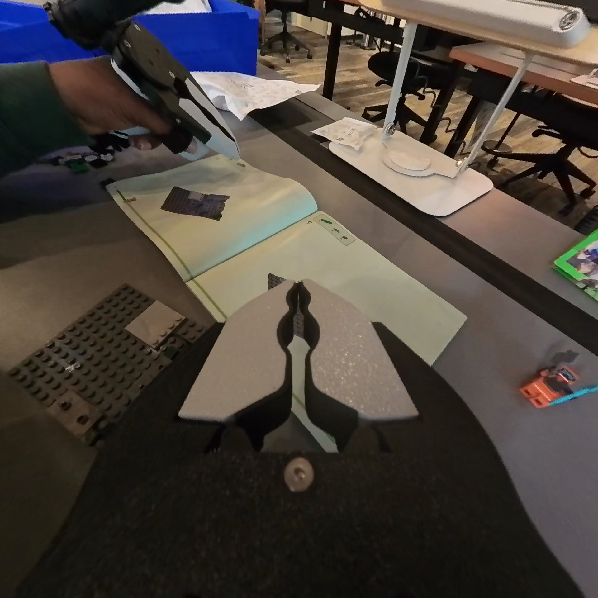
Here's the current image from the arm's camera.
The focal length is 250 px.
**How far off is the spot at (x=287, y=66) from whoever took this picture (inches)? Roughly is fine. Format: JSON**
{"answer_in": 123}

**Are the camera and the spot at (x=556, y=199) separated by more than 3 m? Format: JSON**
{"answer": false}

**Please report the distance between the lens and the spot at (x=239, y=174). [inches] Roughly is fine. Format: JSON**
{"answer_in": 13}

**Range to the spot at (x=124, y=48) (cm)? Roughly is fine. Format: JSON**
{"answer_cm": 22}

